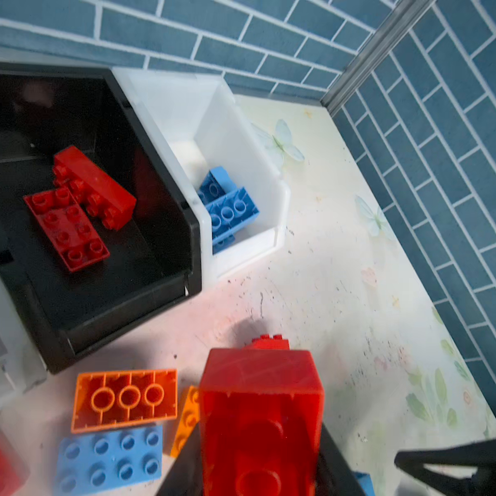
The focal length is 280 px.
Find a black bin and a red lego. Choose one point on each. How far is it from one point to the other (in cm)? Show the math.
Black bin: at (1, 114), depth ~ 19.7 cm
Red lego: at (64, 222), depth ~ 21.8 cm
Difference across the image ~ 7.6 cm
Depth difference = 21.8 - 19.7 = 2.1 cm
Straight-line distance = sqrt(difference across the image**2 + depth difference**2) = sqrt(7.6**2 + 2.1**2) = 7.9 cm
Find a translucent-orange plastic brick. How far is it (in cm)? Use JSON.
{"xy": [119, 398], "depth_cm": 18.4}
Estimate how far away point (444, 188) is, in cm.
53.4
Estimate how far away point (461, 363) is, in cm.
51.8
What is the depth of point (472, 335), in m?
0.564
